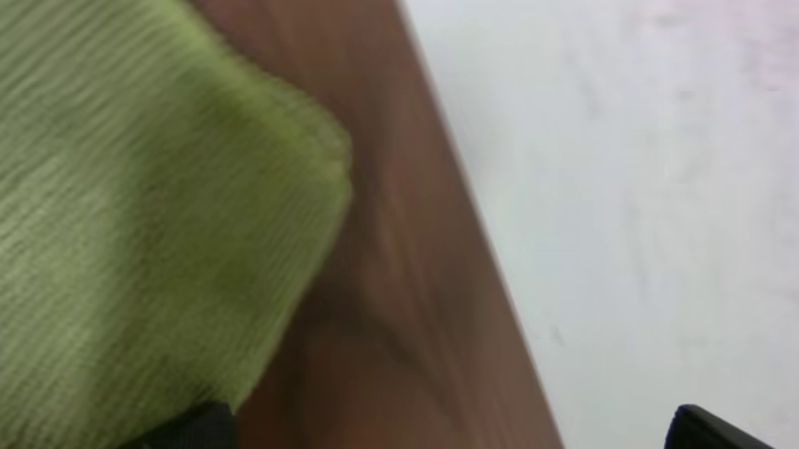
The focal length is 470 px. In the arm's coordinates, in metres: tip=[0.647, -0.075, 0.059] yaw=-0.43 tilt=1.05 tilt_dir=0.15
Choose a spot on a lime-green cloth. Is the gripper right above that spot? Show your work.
Lime-green cloth: at (163, 162)
Going straight down, the gripper lands at: (253, 383)
Offset right in the picture ≈ -0.026 m
Offset up in the picture ≈ 0.056 m
Picture right, in the arm's axes = (cos(yaw), sin(yaw)) = (cos(-0.43), sin(-0.43)) = (0.909, -0.417)
Picture up, in the arm's axes = (-sin(yaw), cos(yaw)) = (0.417, 0.909)
Move = offset right * picture right + offset up * picture up = -0.026 * (0.909, -0.417) + 0.056 * (0.417, 0.909) = (0.000, 0.062) m
Goal = tip + move = (0.647, -0.075) + (0.000, 0.062) = (0.647, -0.013) m
Distance to move = sqrt(0.000^2 + 0.062^2) = 0.062 m
Lined up (within 0.02 m)? 0.062 >= 0.02, so no
